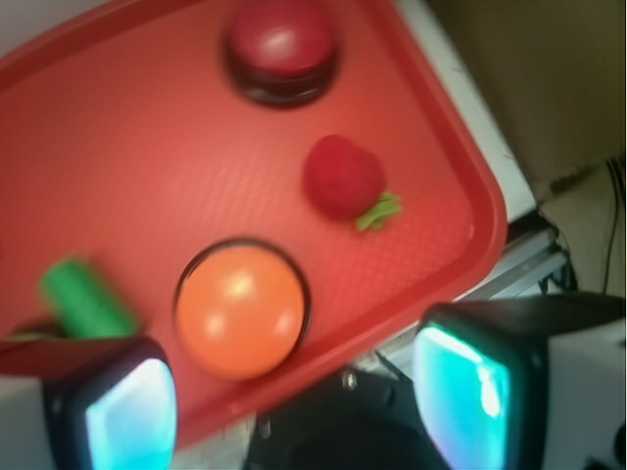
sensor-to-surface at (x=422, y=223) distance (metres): 0.243
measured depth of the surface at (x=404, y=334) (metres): 0.225
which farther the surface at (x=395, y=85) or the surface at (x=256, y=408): surface at (x=395, y=85)
